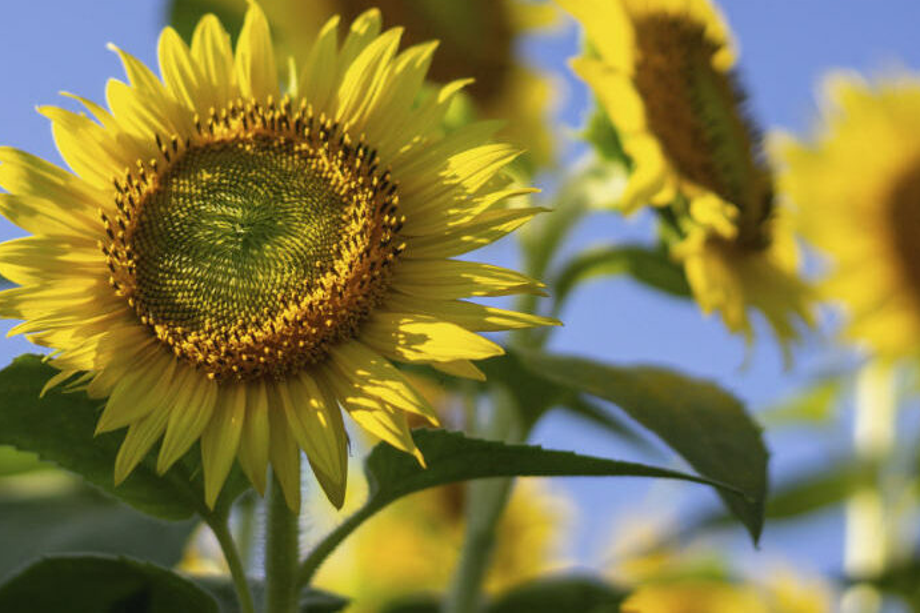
> Is the flower disc florets at 254,237 more than 20 centimeters in width? (yes/no)
no
